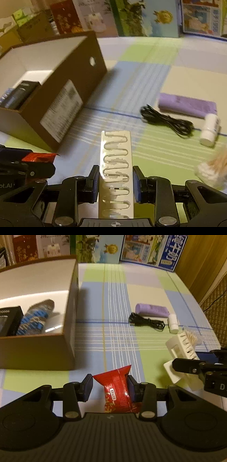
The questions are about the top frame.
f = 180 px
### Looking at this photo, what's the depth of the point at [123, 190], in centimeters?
about 11.5 cm

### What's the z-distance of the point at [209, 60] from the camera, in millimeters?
about 388 mm

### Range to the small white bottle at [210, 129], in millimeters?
about 241 mm

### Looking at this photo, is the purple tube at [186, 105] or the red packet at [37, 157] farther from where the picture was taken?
the purple tube

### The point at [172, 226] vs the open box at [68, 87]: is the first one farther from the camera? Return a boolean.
false

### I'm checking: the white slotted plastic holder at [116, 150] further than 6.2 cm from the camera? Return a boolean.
true

